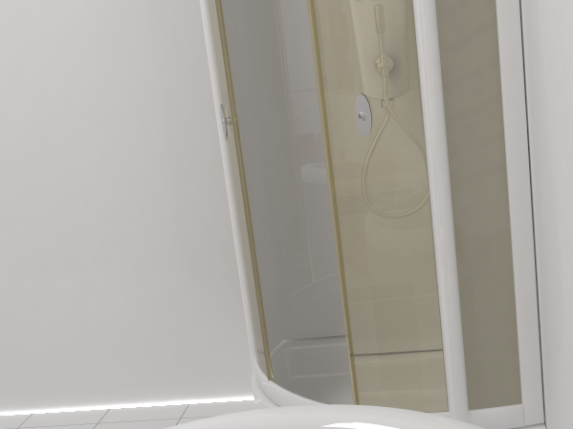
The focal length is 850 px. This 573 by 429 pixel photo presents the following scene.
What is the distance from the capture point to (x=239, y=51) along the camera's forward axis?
3.00 meters

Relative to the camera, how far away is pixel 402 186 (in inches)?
85.2

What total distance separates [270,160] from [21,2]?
1067mm

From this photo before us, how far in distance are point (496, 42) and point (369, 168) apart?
44cm

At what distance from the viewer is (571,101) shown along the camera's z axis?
1.48 metres

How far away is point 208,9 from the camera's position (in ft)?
8.56

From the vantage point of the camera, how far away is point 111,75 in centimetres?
315

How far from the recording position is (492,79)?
2096 mm

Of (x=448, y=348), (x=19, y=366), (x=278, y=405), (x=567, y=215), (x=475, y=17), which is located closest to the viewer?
(x=567, y=215)

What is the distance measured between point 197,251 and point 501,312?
54.1 inches

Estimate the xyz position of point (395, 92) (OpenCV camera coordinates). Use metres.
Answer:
(0.27, -0.30, 2.12)

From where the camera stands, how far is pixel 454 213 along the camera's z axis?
2.16 metres

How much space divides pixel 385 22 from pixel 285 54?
959mm

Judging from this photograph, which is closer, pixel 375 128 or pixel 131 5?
pixel 375 128

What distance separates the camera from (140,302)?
3307 mm

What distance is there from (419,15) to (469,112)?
0.27 meters

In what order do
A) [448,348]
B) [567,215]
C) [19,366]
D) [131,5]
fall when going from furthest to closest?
[19,366] > [131,5] > [448,348] > [567,215]

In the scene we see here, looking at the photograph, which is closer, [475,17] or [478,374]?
[475,17]

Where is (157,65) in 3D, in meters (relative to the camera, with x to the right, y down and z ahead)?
(-0.47, -0.54, 3.11)

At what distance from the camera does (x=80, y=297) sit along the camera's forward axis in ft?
11.0

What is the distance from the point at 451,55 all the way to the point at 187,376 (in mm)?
1810

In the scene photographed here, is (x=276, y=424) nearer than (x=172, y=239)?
Yes

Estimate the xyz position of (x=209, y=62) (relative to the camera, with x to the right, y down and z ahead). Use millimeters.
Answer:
(-241, -479, 2718)
